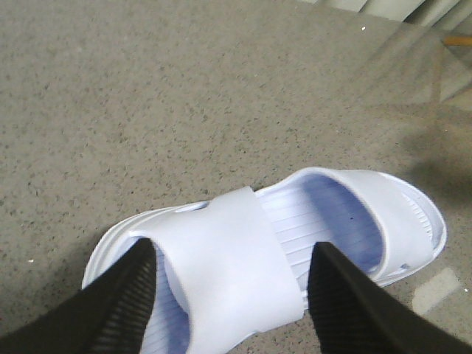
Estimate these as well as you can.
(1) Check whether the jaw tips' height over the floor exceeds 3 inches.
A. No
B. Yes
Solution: B
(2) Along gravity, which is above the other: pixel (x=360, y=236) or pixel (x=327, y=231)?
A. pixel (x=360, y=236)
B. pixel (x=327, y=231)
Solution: A
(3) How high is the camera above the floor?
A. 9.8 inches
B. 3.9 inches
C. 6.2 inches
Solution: A
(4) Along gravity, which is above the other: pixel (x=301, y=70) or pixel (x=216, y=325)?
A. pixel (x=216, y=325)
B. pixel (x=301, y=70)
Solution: A
